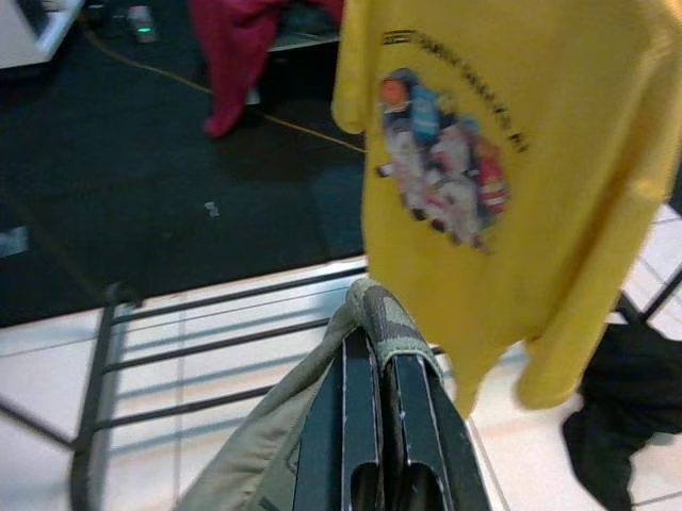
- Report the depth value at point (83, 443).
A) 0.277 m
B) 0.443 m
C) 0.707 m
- C)
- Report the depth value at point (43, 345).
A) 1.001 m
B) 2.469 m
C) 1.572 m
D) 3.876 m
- A)
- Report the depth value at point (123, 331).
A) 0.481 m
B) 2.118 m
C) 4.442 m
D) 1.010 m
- D)
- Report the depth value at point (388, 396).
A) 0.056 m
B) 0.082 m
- B)
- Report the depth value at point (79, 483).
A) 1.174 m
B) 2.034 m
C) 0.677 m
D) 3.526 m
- C)
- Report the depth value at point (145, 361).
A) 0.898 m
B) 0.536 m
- A)
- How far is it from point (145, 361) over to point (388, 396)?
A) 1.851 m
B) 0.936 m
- B)
